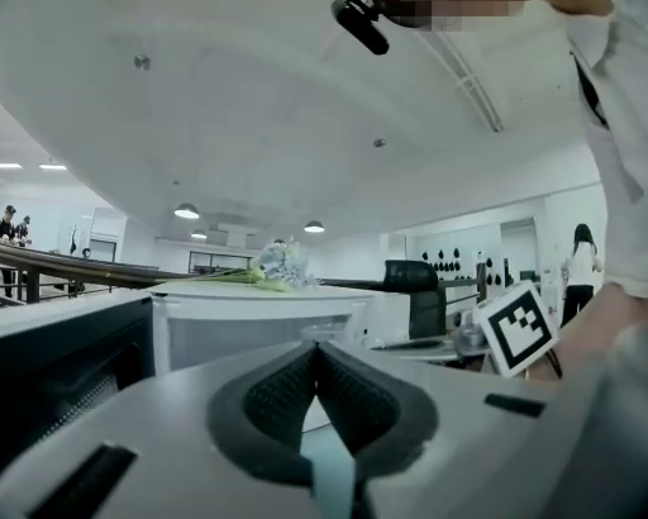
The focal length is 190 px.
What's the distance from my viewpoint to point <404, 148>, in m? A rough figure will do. 3.28 metres
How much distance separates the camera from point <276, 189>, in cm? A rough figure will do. 488 centimetres
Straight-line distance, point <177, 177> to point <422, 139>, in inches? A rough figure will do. 221 inches
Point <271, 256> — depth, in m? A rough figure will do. 0.31 metres
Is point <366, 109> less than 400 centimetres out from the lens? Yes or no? yes
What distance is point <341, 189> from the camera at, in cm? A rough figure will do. 493 centimetres
